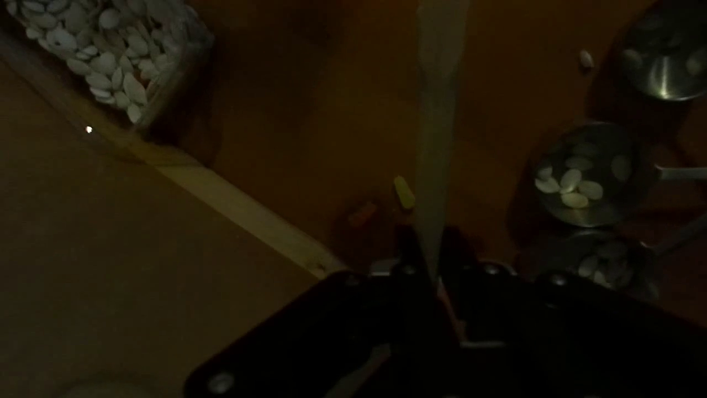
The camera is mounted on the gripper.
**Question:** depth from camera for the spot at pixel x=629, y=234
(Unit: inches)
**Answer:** 11.8 inches

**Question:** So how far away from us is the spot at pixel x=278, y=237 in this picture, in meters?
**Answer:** 0.357 meters

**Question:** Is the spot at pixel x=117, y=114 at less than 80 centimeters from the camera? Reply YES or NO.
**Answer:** YES

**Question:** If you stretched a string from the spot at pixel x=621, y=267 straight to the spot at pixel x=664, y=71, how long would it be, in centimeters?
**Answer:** 13.3 centimeters

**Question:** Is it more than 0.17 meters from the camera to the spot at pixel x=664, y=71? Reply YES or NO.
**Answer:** YES

